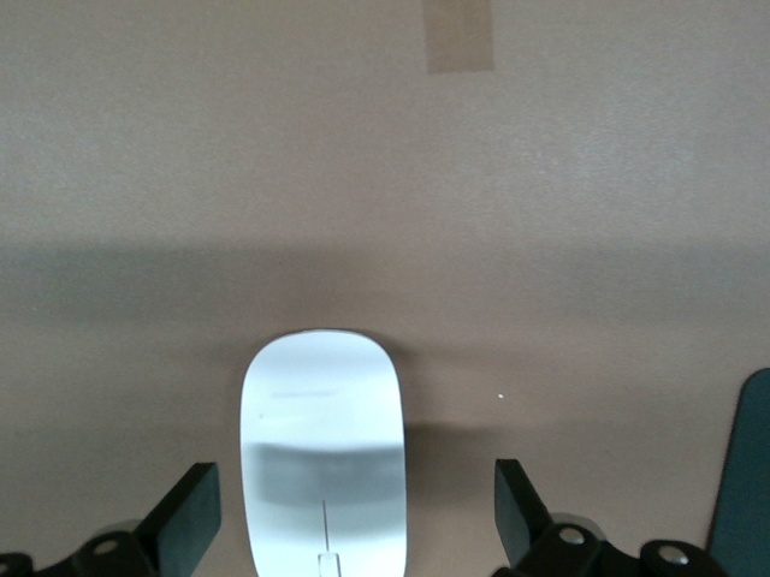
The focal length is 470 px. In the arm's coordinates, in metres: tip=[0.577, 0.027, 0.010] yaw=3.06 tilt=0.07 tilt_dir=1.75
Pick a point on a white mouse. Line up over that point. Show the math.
White mouse: at (321, 420)
Going straight down, the gripper lands at: (359, 466)
Offset right in the image ≈ -0.012 m
Offset up in the image ≈ 0.017 m
Image right, in the arm's axes = (cos(yaw), sin(yaw)) = (cos(3.06), sin(3.06)) = (-0.997, 0.082)
Image up, in the arm's axes = (-sin(yaw), cos(yaw)) = (-0.082, -0.997)
Move = offset right · image right + offset up · image up = -0.012 · (-0.997, 0.082) + 0.017 · (-0.082, -0.997) = (0.011, -0.018) m
Target = tip + move = (0.577, 0.027) + (0.011, -0.018) = (0.588, 0.009) m
Distance to move = √(0.011² + (-0.018)²) = 0.021 m
Lined up before the move (within 0.02 m)? 0.021 ≥ 0.02, so no
